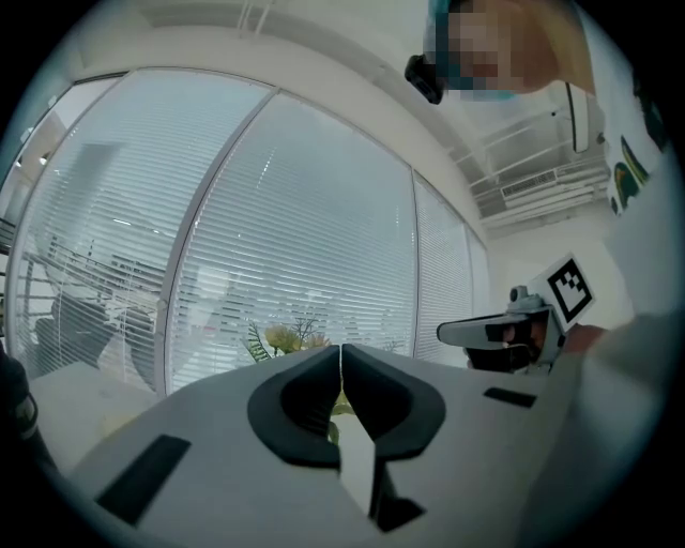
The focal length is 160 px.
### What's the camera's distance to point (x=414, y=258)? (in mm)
962 millimeters

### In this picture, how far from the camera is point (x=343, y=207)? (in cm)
73.7 centimeters

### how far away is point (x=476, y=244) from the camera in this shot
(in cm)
188.3 centimeters

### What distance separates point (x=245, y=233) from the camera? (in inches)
19.9 inches

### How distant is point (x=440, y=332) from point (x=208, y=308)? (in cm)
58.6 centimeters

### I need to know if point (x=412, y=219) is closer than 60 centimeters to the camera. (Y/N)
N

